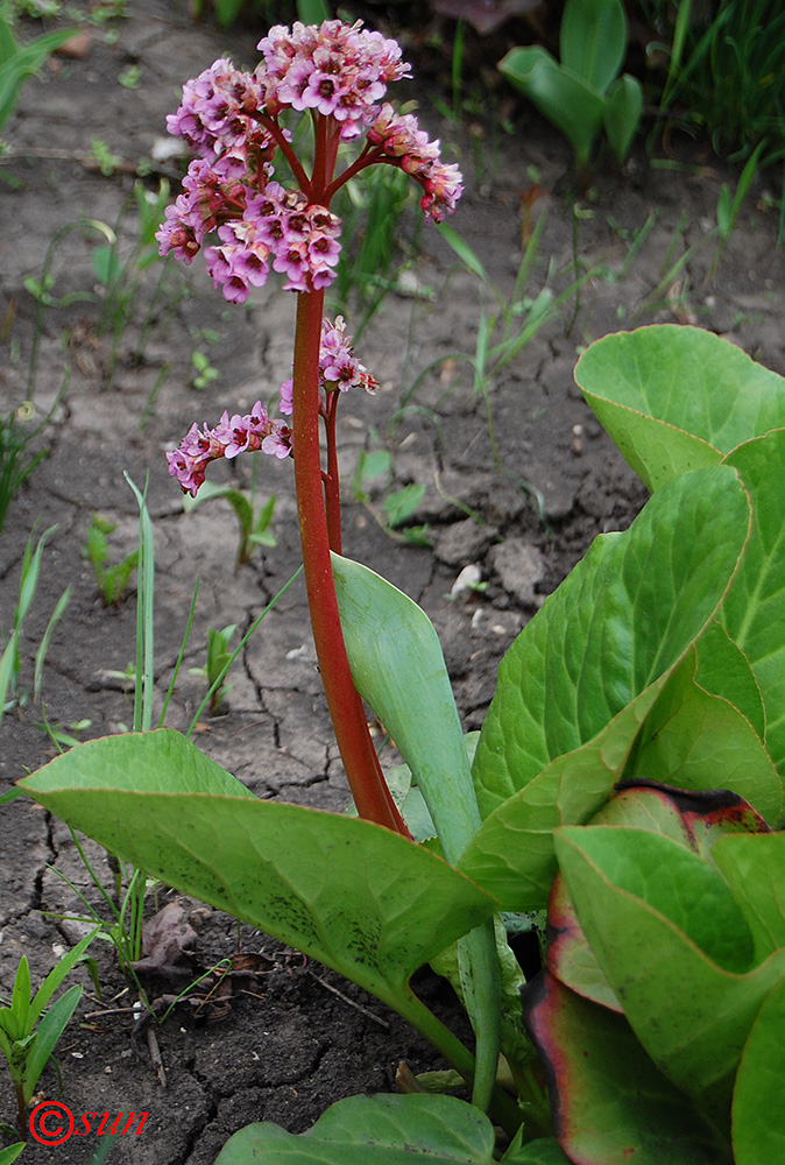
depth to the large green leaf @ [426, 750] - 59.7 centimeters.
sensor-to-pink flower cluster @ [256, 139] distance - 54.0 centimeters.
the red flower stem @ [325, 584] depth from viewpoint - 59.4 centimeters.
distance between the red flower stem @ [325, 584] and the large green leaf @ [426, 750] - 7.2 centimeters.
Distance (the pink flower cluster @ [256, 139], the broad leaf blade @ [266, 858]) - 24.2 centimeters.
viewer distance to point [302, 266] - 52.7 centimeters.
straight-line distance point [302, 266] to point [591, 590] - 17.5 centimeters.
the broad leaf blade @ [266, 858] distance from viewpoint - 55.1 centimeters.
